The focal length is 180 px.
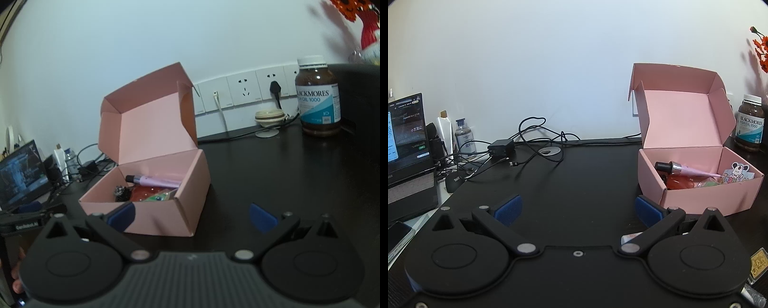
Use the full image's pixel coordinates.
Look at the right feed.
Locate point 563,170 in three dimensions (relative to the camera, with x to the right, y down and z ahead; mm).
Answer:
(-30, 31, 352)

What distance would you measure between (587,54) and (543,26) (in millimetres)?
167

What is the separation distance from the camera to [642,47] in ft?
1.436

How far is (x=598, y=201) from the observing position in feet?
0.818

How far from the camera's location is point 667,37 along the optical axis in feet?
1.364

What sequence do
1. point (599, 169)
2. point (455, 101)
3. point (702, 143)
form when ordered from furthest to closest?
point (455, 101), point (599, 169), point (702, 143)

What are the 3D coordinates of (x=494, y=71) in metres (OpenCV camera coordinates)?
(-0.272, -0.270, 0.486)

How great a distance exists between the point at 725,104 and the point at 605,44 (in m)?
0.371

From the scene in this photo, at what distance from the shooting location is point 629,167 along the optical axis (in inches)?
13.58

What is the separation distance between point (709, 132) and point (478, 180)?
0.460m

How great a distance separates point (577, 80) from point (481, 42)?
36.5 cm

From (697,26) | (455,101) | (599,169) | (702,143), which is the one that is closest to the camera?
(702,143)

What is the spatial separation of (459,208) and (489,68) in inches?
18.08

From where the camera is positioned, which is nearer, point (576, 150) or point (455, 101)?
point (576, 150)

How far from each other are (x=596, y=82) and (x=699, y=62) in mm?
366

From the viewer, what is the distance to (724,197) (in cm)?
15.5

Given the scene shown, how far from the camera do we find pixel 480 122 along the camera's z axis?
546 millimetres

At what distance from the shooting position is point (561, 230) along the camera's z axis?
20.0cm

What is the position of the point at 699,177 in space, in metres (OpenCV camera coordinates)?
(0.196, 0.038, 0.237)

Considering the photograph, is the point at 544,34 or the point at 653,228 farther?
the point at 544,34

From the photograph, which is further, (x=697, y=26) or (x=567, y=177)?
(x=697, y=26)

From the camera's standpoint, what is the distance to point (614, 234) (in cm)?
18.6

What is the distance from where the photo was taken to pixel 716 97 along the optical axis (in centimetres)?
24.6
